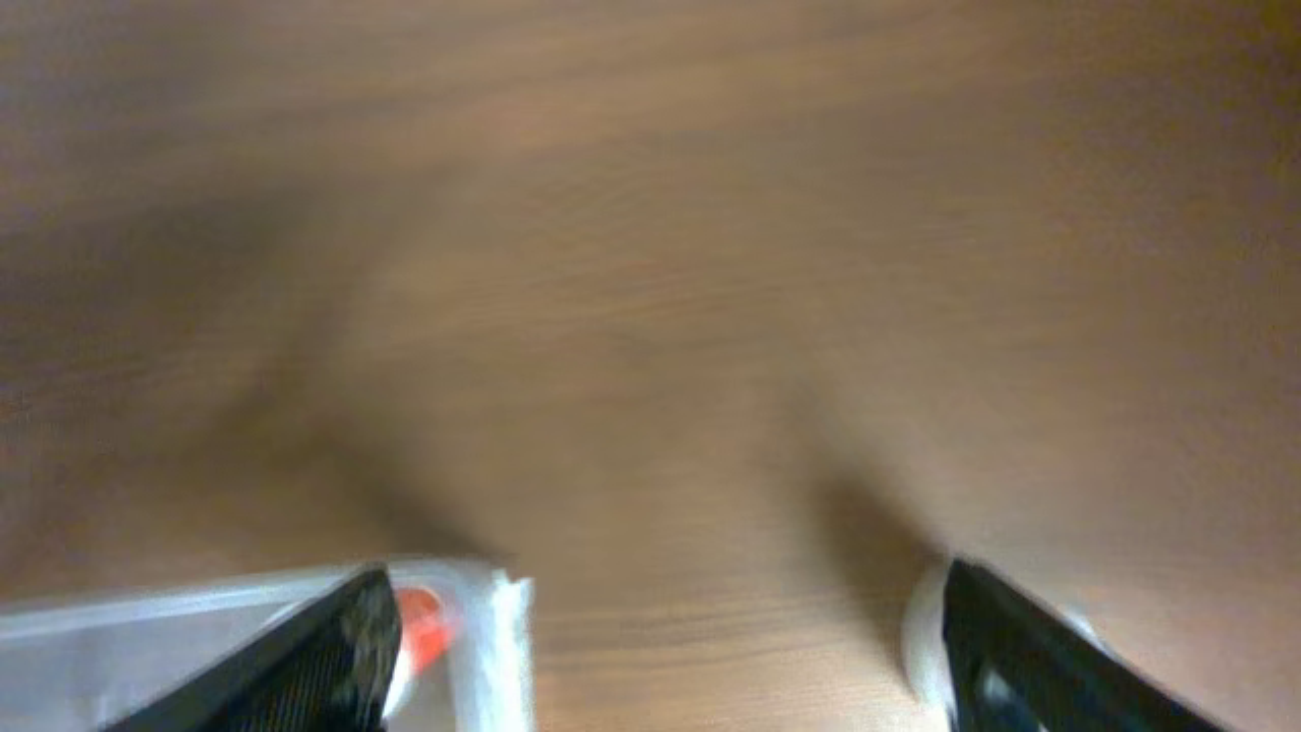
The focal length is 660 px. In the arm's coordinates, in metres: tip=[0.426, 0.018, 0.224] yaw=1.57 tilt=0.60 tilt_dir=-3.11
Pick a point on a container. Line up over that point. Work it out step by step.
Container: at (96, 653)
Going straight down, the gripper lands at: (654, 514)
Gap right in the picture ≈ -0.274 m
Gap up in the picture ≈ -0.071 m
Picture right, in the arm's axes = (cos(yaw), sin(yaw)) = (cos(1.57), sin(1.57)) = (0.001, 1.000)
Picture up, in the arm's axes = (-sin(yaw), cos(yaw)) = (-1.000, 0.001)
Move = gap right * picture right + gap up * picture up = -0.274 * (0.001, 1.000) + (-0.071) * (-1.000, 0.001) = (0.071, -0.274) m
New position = tip + move = (0.426, 0.018) + (0.071, -0.274) = (0.497, -0.256) m
Distance to move = sqrt(0.071^2 + (-0.274)^2) = 0.283 m
Lined up already (within 0.02 m)? 0.283 >= 0.02, so no
